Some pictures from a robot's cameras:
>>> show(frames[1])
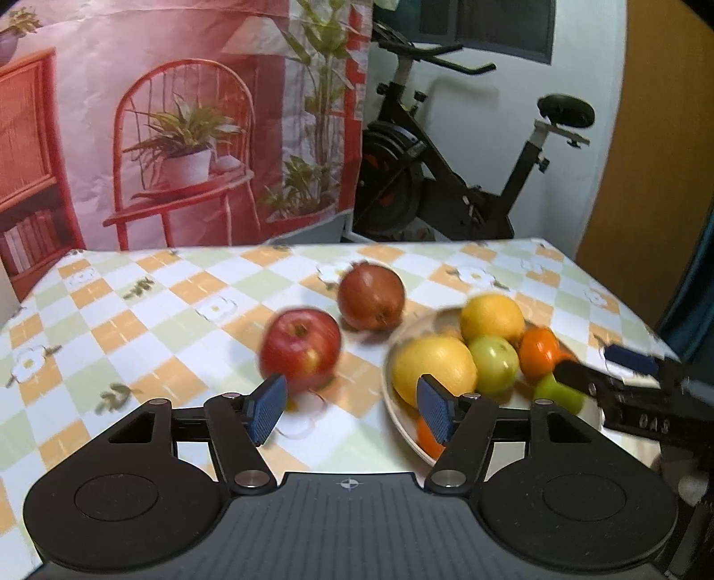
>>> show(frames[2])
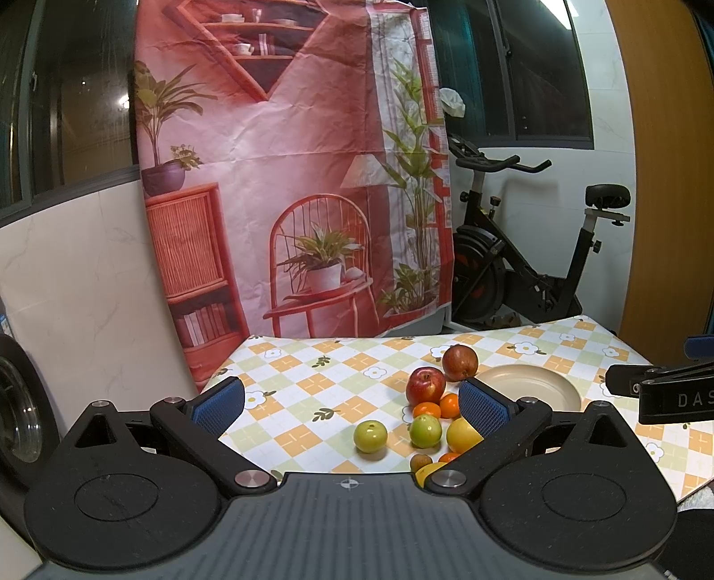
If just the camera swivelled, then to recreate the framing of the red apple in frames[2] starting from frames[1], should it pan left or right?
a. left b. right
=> a. left
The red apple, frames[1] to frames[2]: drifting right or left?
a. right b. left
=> a. right
